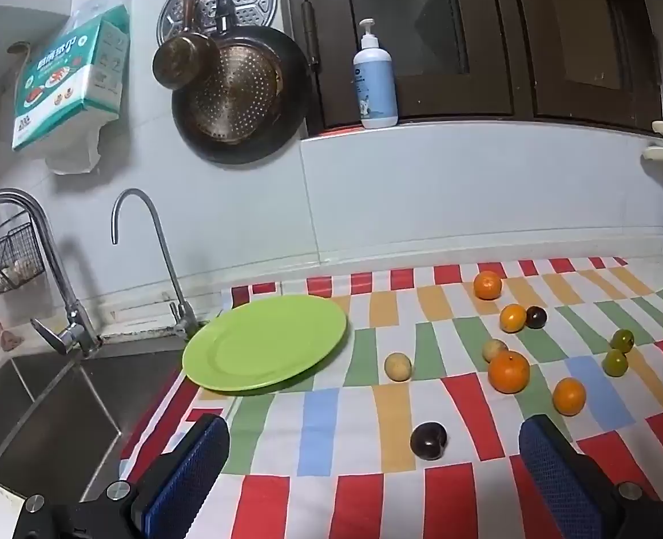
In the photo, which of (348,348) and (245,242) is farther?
(245,242)

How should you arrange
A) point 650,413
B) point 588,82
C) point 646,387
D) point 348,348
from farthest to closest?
1. point 588,82
2. point 348,348
3. point 646,387
4. point 650,413

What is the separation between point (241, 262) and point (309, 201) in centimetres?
16.2

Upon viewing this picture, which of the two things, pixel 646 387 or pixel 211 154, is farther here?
pixel 211 154

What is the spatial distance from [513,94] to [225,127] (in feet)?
1.600

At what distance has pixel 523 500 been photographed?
17.7 cm

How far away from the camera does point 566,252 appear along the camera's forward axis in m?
0.522

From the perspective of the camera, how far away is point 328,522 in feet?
0.656

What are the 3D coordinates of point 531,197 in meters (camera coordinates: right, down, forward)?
(0.329, -0.131, 0.516)

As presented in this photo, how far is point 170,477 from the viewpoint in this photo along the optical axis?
6.9cm

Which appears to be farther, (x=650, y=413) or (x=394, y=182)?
(x=394, y=182)

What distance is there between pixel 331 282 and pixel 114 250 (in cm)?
44.9

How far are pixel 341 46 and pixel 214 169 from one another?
298 mm

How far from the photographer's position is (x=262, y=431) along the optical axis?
0.299 metres

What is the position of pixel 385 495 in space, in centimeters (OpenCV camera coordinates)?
(3.6, 16.2, 21.3)

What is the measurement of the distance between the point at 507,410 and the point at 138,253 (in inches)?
25.81

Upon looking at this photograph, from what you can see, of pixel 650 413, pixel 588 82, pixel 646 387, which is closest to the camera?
pixel 650 413

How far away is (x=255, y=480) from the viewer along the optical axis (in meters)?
0.245

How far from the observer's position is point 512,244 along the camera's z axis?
21.00 inches

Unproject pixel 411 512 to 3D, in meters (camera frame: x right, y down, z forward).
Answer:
(0.051, 0.166, 0.194)

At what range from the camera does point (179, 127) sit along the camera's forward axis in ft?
1.621

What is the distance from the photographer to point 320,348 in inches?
15.52

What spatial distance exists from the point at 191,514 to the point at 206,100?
53.1 centimetres
